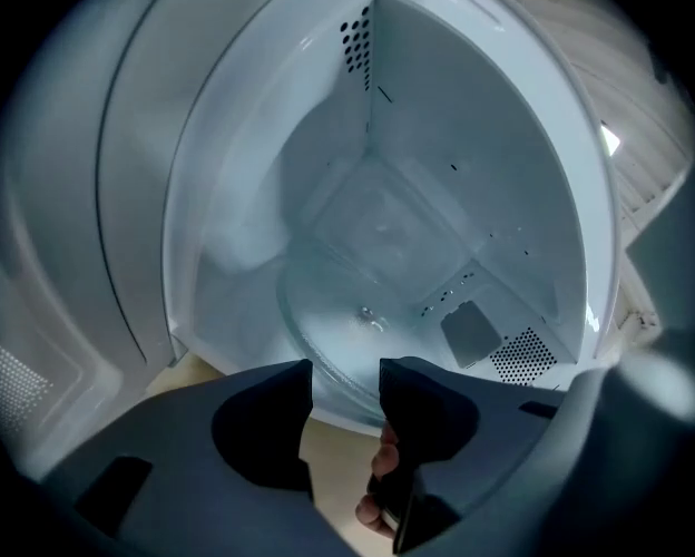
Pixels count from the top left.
> Report the depth value at pixel (x=383, y=246).
(A) 316 millimeters (B) 457 millimeters (C) 219 millimeters
(A)
> Which is nearer in depth, pixel (x=350, y=394) or pixel (x=388, y=296)?
(A) pixel (x=350, y=394) (B) pixel (x=388, y=296)
(A)
> Is pixel (x=489, y=321) out past 400 millimeters from the camera?
(A) Yes (B) No
(B)
